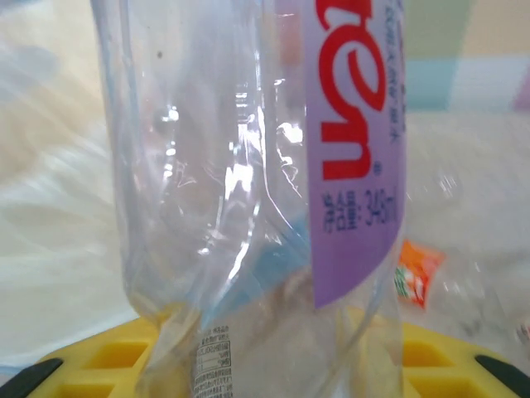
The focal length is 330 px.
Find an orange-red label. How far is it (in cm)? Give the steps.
Location: (420, 261)
Edge pixels: (404, 298), (425, 247)
Size in the image = √((425 − 404)² + (298 − 247)²) = 55 px
Real size ≈ 5.5 cm
Depth = focal length × real size ÷ size in the image = 330 × 5.5 ÷ 55 = 33.0 cm
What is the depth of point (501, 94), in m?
0.481
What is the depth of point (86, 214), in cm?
35.7
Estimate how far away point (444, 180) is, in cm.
42.8
